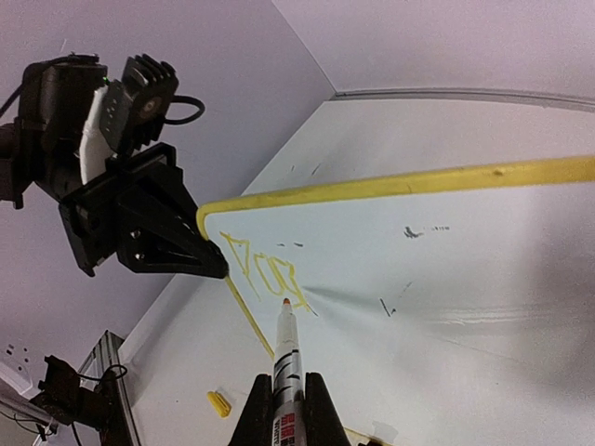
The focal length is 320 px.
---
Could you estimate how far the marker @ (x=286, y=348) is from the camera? 10.8 cm.
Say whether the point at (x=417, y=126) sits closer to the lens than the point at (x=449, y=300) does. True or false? False.
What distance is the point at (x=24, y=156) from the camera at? 19.9 cm.
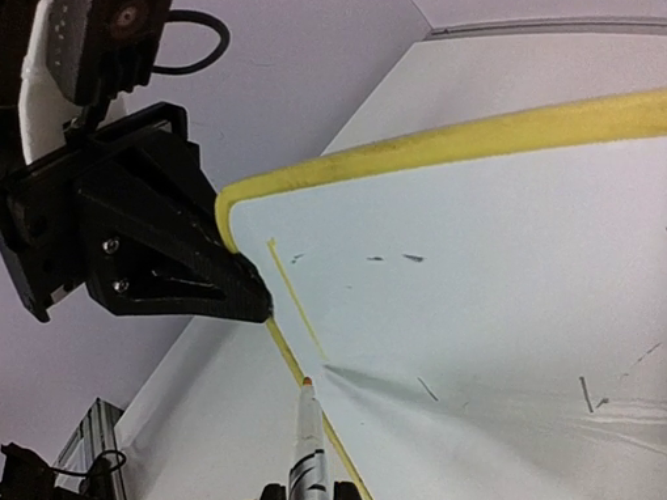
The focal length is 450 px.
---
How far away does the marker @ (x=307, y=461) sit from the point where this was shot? 10.2 cm.
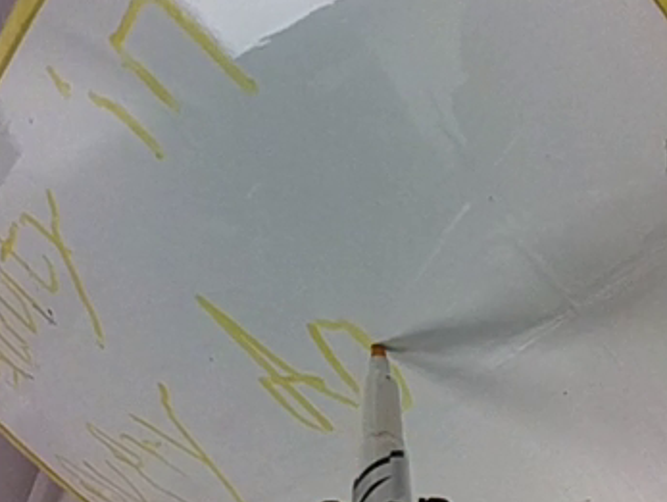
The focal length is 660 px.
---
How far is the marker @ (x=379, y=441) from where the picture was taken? 11.3 cm.
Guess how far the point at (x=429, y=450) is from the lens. 16.4 cm.
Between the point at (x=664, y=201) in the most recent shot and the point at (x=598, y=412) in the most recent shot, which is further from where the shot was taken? The point at (x=598, y=412) in the most recent shot.
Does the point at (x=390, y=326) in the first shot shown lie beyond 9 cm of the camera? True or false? True.
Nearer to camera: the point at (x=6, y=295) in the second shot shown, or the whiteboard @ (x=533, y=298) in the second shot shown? The whiteboard @ (x=533, y=298) in the second shot shown.
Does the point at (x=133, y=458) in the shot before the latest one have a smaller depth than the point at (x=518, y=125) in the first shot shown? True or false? False.
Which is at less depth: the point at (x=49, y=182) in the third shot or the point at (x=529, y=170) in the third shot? The point at (x=529, y=170) in the third shot.
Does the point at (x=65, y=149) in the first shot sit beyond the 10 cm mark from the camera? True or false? True.
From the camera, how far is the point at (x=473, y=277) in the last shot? 12.7 cm.
